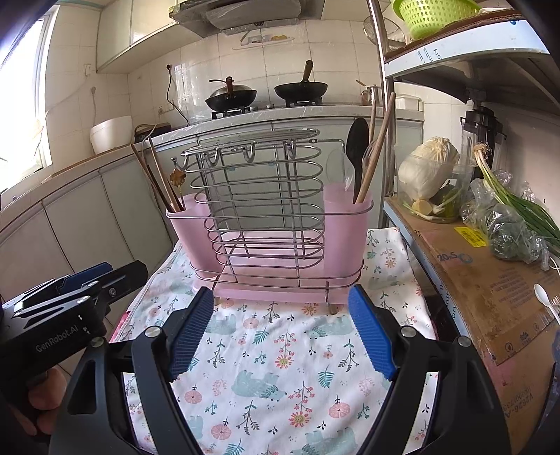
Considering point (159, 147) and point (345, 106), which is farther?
point (159, 147)

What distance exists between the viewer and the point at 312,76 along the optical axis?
123.5 centimetres

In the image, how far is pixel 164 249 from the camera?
1.280 meters

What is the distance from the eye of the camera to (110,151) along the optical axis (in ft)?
2.570

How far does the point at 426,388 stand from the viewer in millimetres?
157

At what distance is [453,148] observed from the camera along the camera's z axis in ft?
1.313

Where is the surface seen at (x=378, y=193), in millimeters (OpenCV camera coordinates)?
(523, -203, 1062)

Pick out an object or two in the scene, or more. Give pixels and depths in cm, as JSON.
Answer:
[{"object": "pink utensil holder", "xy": [269, 241], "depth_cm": 39.1}, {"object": "floral cloth", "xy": [280, 368], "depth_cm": 23.2}, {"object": "black spoon", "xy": [357, 153], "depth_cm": 21.9}]

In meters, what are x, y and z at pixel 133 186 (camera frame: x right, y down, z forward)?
(-0.816, -0.250, 0.975)

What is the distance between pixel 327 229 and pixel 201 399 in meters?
0.263

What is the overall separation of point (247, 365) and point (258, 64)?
5.577 feet

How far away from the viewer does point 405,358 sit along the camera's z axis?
0.060 metres

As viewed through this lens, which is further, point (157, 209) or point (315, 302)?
point (157, 209)

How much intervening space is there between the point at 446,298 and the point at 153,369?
0.392 m

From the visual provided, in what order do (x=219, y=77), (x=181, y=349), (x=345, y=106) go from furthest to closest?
(x=219, y=77)
(x=345, y=106)
(x=181, y=349)

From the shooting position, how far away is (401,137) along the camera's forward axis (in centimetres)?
89.2

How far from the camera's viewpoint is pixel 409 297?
276mm

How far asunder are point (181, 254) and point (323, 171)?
0.811 meters
